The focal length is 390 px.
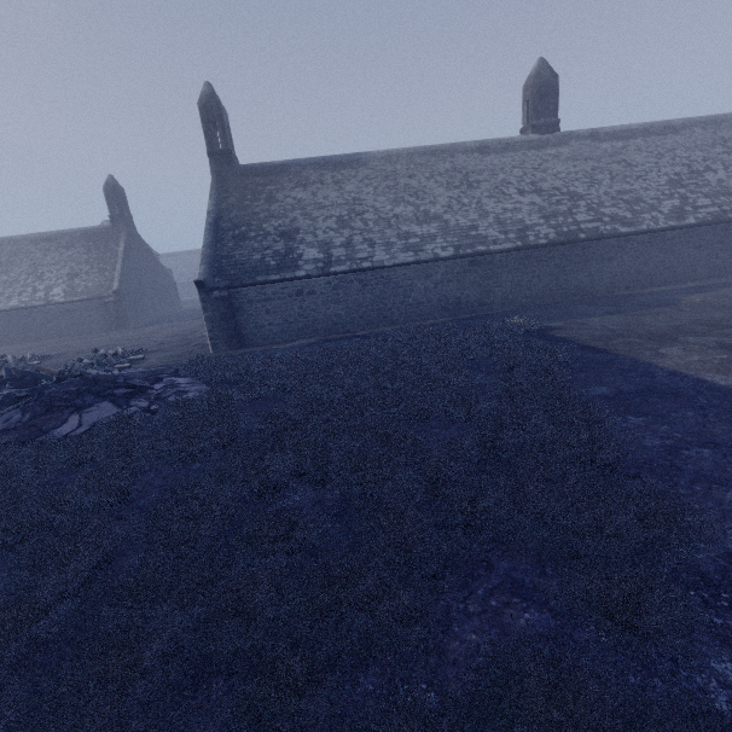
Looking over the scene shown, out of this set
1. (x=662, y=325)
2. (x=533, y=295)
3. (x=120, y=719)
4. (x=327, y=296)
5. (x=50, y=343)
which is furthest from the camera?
(x=50, y=343)

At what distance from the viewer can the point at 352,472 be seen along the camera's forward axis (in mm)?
5741

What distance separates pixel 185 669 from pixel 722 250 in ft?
89.0

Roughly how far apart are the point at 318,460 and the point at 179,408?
5281mm

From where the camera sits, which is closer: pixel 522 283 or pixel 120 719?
pixel 120 719

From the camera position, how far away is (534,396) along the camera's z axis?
25.1 feet

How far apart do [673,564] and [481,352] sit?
787 centimetres

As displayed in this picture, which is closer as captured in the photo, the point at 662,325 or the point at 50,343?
the point at 662,325

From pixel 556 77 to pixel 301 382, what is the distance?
24.7m

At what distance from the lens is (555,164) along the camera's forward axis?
2204cm

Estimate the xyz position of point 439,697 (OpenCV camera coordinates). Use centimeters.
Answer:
(52, 239, 279)

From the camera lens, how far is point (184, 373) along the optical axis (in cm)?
1387

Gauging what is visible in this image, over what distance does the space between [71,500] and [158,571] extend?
2.92 meters

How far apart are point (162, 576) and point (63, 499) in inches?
123

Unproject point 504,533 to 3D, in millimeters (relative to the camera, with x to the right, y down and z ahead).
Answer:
(1587, 1924, 4456)

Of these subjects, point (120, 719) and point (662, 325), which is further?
point (662, 325)

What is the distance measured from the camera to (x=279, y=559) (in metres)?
4.17

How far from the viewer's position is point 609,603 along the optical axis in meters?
3.45

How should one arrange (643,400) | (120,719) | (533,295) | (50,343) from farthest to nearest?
(50,343)
(533,295)
(643,400)
(120,719)

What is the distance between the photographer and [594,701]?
8.09 ft

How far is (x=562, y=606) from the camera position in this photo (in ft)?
11.1

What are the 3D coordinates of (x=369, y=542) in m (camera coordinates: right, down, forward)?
(0.03, 2.02, 4.42)

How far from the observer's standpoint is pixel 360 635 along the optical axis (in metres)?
3.25
